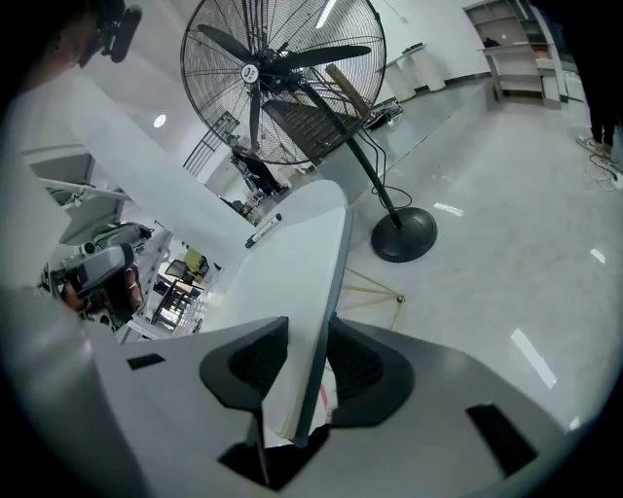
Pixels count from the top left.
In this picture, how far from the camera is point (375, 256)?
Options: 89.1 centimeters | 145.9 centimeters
89.1 centimeters
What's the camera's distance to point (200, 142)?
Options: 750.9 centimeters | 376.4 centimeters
376.4 centimeters
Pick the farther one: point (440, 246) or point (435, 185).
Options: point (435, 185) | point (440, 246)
point (435, 185)
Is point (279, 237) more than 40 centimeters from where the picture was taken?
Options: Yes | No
No
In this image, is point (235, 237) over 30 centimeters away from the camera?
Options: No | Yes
Yes
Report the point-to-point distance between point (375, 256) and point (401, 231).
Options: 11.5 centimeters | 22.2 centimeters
22.2 centimeters
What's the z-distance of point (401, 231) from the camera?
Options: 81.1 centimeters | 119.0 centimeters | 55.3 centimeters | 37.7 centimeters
81.1 centimeters
